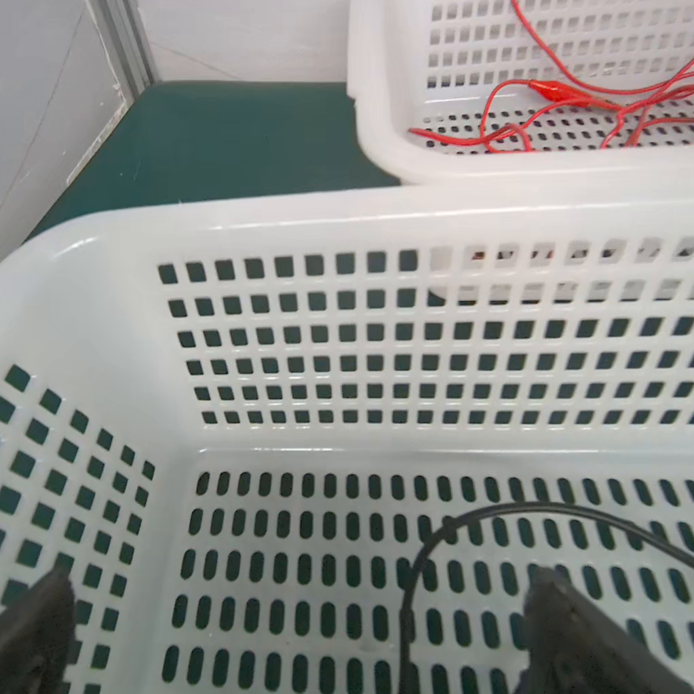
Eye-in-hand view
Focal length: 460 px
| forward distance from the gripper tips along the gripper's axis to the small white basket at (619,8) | 0.31 meters |
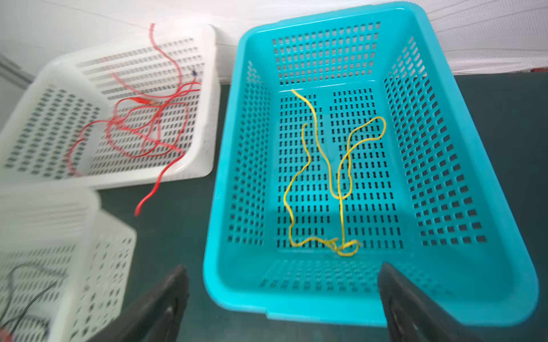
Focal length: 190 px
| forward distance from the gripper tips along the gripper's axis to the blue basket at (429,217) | 0.11 meters |
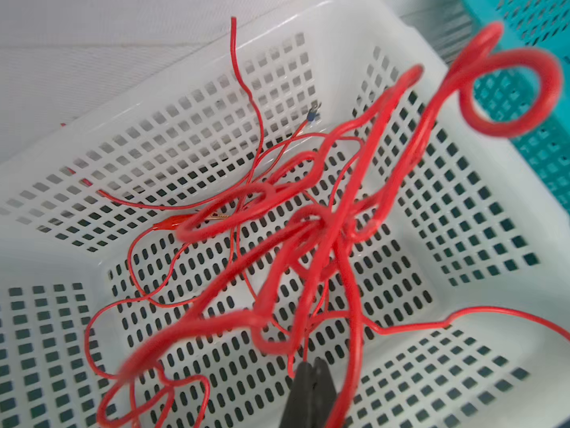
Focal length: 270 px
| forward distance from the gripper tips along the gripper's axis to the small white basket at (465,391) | 0.03 meters |
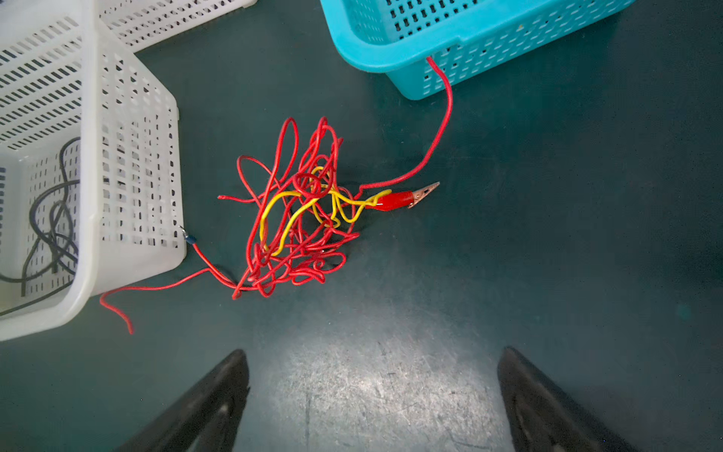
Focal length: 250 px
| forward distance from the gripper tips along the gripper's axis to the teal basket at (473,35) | 0.09 meters |
